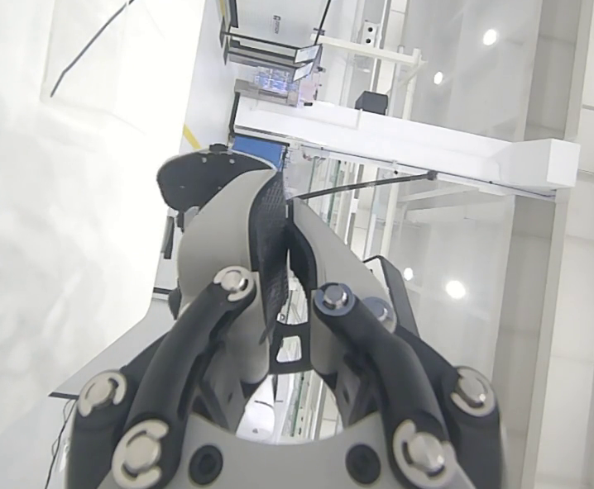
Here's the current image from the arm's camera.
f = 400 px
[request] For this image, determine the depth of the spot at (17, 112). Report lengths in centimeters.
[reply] 21.4
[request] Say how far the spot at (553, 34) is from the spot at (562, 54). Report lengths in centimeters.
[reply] 20.0
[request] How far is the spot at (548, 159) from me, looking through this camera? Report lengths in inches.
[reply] 110.1
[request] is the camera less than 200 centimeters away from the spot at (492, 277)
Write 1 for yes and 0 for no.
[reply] 0
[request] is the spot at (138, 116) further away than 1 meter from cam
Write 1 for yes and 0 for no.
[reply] 0
